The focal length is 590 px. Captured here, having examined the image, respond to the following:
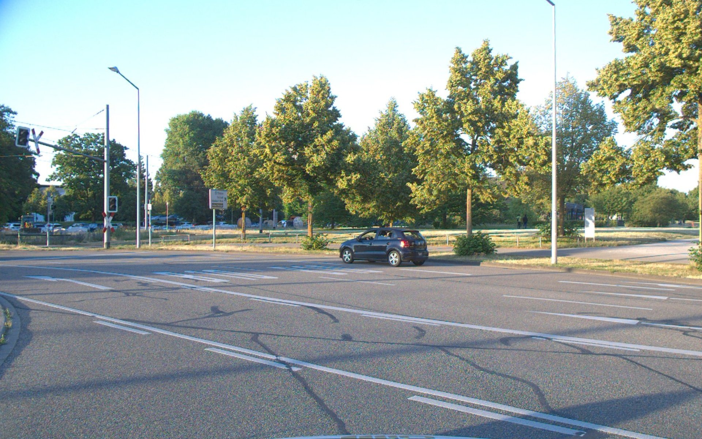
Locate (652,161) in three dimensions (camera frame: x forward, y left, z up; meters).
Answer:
(20.40, -10.22, 1.80)

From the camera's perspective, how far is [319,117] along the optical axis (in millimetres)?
33057

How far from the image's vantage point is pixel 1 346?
7.06 m

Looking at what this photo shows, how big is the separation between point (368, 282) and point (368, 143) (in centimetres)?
2421

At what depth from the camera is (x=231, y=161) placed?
45045 millimetres

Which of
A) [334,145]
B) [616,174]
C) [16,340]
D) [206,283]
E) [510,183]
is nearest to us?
[16,340]

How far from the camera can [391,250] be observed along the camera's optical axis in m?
22.3

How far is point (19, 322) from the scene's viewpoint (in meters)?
8.76

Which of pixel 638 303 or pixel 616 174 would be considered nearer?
pixel 638 303

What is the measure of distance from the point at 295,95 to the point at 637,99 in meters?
18.7

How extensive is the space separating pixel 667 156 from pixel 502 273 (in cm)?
704

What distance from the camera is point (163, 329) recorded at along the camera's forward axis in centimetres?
860

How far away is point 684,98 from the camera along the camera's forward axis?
18206mm

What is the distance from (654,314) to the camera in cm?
1054

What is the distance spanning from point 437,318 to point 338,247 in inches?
1055

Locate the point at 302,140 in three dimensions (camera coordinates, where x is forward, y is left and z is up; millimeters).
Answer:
(33012, 3014, 4039)

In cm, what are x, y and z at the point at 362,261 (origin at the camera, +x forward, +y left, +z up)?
(2372, -24, -175)

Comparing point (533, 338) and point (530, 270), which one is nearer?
point (533, 338)

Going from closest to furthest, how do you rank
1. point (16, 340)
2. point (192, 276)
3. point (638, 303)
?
point (16, 340)
point (638, 303)
point (192, 276)

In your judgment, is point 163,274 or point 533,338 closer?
point 533,338

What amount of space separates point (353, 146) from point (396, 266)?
484 inches

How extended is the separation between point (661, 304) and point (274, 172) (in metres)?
25.3

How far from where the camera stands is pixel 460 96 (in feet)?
84.9
